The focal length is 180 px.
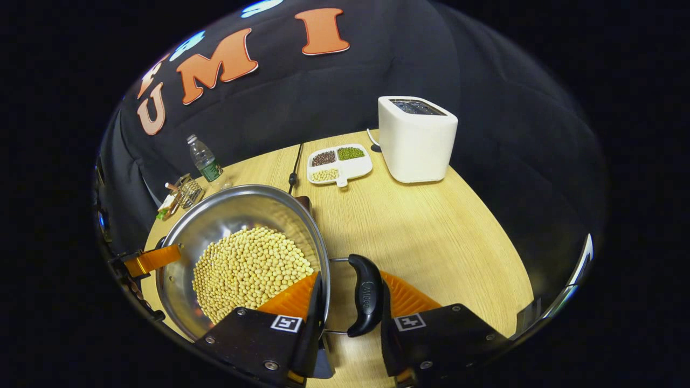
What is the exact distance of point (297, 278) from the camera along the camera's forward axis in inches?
6.50

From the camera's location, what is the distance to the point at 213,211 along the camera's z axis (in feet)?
0.677

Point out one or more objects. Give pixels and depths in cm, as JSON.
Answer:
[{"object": "black side handle", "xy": [366, 293], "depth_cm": 9.5}]

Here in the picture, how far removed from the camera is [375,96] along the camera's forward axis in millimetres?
507

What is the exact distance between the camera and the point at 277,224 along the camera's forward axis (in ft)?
0.685

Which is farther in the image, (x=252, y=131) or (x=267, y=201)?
(x=252, y=131)

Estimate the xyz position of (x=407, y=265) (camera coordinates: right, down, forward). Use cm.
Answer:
(8.7, 10.8, 21.7)

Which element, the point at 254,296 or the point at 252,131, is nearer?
the point at 254,296

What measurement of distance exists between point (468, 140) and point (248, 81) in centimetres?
91.2

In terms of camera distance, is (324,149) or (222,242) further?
(324,149)

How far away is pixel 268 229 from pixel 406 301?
198mm

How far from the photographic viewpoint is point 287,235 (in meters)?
0.204

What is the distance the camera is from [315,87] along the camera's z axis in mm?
459

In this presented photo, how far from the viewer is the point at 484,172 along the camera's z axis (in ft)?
1.891

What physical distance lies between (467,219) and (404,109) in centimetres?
26.0

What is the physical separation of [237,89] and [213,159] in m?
0.307

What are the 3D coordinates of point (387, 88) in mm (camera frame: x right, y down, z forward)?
(148, -439, 483)

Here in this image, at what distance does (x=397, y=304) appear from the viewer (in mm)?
82
